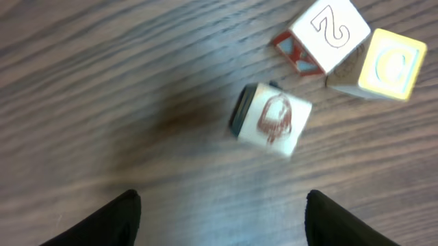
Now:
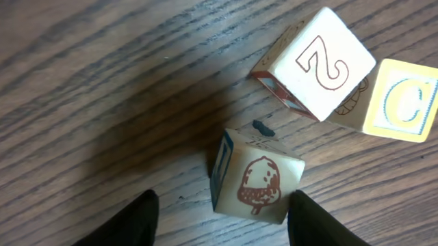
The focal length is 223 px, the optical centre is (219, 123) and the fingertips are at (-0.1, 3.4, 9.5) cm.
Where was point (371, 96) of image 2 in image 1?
[365, 57]
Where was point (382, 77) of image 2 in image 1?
[375, 43]
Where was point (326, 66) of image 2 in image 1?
[333, 29]
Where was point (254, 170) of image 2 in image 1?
[273, 104]
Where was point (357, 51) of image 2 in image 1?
[357, 20]
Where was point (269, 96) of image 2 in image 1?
[285, 62]
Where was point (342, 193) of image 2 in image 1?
[339, 153]
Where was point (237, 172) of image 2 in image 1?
[259, 104]
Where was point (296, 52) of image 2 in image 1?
[311, 15]
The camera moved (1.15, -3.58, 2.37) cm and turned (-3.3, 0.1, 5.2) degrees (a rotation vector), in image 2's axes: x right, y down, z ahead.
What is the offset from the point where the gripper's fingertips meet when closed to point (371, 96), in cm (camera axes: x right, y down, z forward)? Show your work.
Match in image 1: (365, 57)
Lens distortion: small
With the camera's turn undone = (365, 57) rotated by (3.3, -0.1, -5.2) degrees = (360, 30)
Parallax in y = 30 - 96 = -66 px
Pixels from centre = 30 - 123 = -93 px
Depth = (focal length * move down - pixels from centre * move ahead) / parallax = (223 * (-3.58) - (-93) * 2.37) / (-66) = (-798.34 - (-220.41)) / (-66) = -577.93 / (-66) = 8.8 cm
Right of the camera = (x - centre x) * depth / focal length = (371 - 219) * 8.8 / 223 = 6.0 cm
Down from the camera = (y - centre y) * depth / focal length = (96 - 123) * 8.8 / 223 = -1.1 cm
From the fingertips = (right, down, depth) - fingertips = (6.0, -1.1, 8.8) - (-0.1, 3.4, 9.5) = (6.1, -4.5, -0.7) cm
Is that point where the fingertips would close? no
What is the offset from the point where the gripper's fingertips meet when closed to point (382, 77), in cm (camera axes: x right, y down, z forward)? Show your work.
Match in image 1: (375, 43)
Lens distortion: small
With the camera's turn undone = (375, 43) rotated by (3.3, -0.1, -5.2) degrees = (370, 14)
Parallax in y = 14 - 77 = -63 px
Pixels from centre = 14 - 123 = -109 px
Depth = (focal length * move down - pixels from centre * move ahead) / parallax = (223 * (-3.58) - (-109) * 2.37) / (-63) = (-798.34 - (-258.33)) / (-63) = -540.01 / (-63) = 8.6 cm
Right of the camera = (x - centre x) * depth / focal length = (382 - 219) * 8.6 / 223 = 6.3 cm
Down from the camera = (y - centre y) * depth / focal length = (77 - 123) * 8.6 / 223 = -1.8 cm
From the fingertips = (right, down, depth) - fingertips = (6.3, -1.8, 8.6) - (-0.1, 3.4, 9.5) = (6.4, -5.2, -0.9) cm
Is that point where the fingertips would close? no
